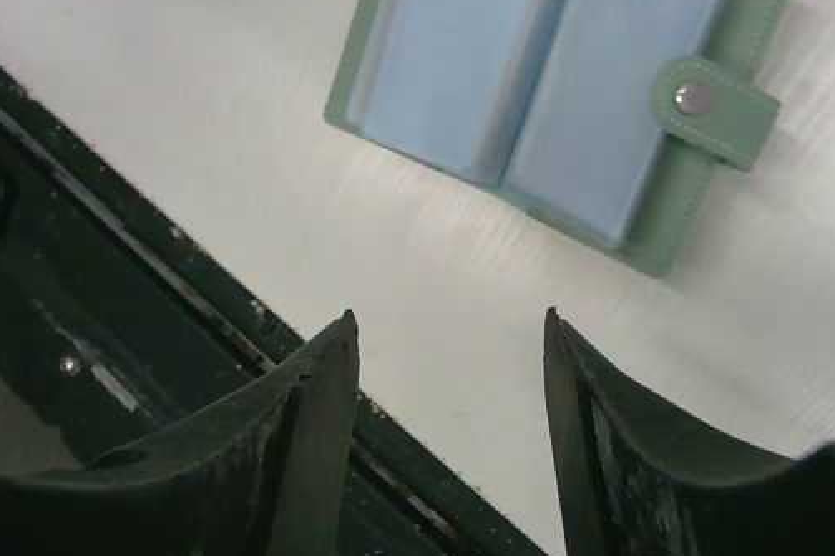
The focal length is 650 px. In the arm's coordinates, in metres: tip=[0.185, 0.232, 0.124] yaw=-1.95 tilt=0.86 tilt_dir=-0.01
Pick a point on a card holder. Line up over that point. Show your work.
Card holder: pixel (565, 63)
Going straight down, the gripper lands at: (570, 277)
Gap right in the image ≈ 0.003 m
Gap up in the image ≈ 0.077 m
Image right, in the arm's axes = (cos(yaw), sin(yaw)) = (cos(-1.95), sin(-1.95)) = (-0.370, -0.929)
Image up, in the arm's axes = (-sin(yaw), cos(yaw)) = (0.929, -0.370)
Move = gap right × image right + gap up × image up = 0.003 × (-0.370, -0.929) + 0.077 × (0.929, -0.370) = (0.070, -0.031) m
Goal = tip + move = (0.185, 0.232) + (0.070, -0.031) = (0.255, 0.201) m
Distance to move = √(0.070² + (-0.031)²) = 0.077 m
Lined up before moving (within 0.02 m)? 0.077 ≥ 0.02, so no
